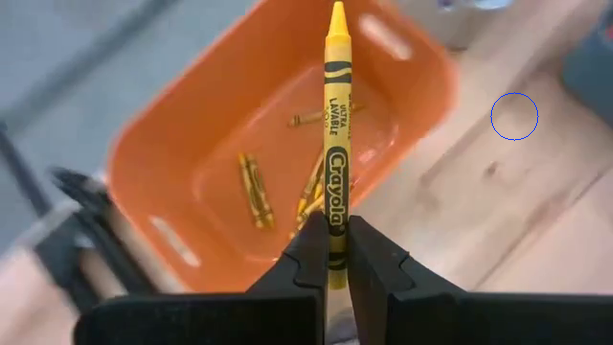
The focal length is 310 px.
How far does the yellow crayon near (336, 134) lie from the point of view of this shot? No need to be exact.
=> about 10 cm
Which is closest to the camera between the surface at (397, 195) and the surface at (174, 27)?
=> the surface at (397, 195)
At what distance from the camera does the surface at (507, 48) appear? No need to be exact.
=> about 37 cm
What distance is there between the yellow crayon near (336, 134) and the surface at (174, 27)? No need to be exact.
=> about 164 cm
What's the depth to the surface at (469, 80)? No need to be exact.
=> about 37 cm
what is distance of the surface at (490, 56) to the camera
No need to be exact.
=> about 37 cm
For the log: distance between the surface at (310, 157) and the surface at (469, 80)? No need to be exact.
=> about 21 cm
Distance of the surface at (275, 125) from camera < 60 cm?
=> yes
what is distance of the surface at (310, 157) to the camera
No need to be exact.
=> about 36 cm
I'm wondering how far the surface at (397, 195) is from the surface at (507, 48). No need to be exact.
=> about 22 cm
